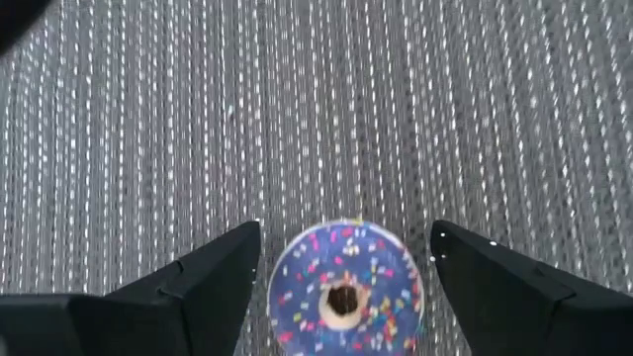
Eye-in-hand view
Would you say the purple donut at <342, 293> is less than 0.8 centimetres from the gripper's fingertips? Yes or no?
No
